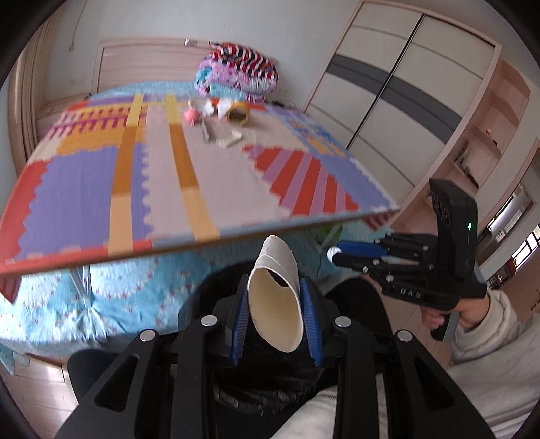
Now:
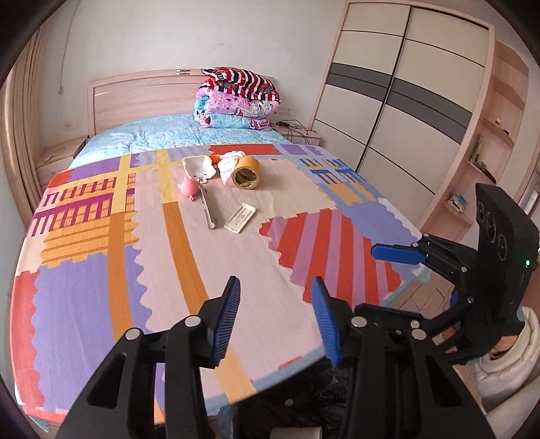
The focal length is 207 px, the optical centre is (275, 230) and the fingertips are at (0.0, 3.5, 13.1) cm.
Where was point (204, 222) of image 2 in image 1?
[200, 139]
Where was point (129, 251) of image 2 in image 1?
[138, 147]
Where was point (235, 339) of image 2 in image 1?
[210, 201]
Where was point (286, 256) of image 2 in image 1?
[260, 166]
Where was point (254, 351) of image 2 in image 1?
[223, 212]
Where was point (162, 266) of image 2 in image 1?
[164, 158]
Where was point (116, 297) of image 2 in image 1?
[121, 172]
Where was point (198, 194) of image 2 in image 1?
[199, 121]
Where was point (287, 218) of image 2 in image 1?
[265, 147]
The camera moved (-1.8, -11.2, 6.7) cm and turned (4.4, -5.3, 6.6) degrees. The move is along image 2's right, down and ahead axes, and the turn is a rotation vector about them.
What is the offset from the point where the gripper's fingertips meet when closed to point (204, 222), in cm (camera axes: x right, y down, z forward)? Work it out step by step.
Same point in image 1: (200, 139)
Lens distortion: too large to triangulate
Estimated depth ≈ 27.8 cm
Right of the camera ≈ -10.0 cm
Down from the camera ≈ -1.1 cm
From the fingertips = (right, down, depth) - fingertips = (-10.0, -1.1, 27.8) - (0.0, 3.5, 13.1) = (-10.0, -4.6, 14.7) cm
Between the fingers? no
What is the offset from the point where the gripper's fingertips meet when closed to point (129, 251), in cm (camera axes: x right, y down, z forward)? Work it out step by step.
Same point in image 1: (138, 147)
Lens distortion: too large to triangulate
Estimated depth ≈ 21.0 cm
Right of the camera ≈ -18.2 cm
Down from the camera ≈ 2.5 cm
From the fingertips = (right, down, depth) - fingertips = (-18.2, 2.5, 21.0) - (0.0, 3.5, 13.1) = (-18.2, -1.0, 7.9) cm
Between the fingers? no
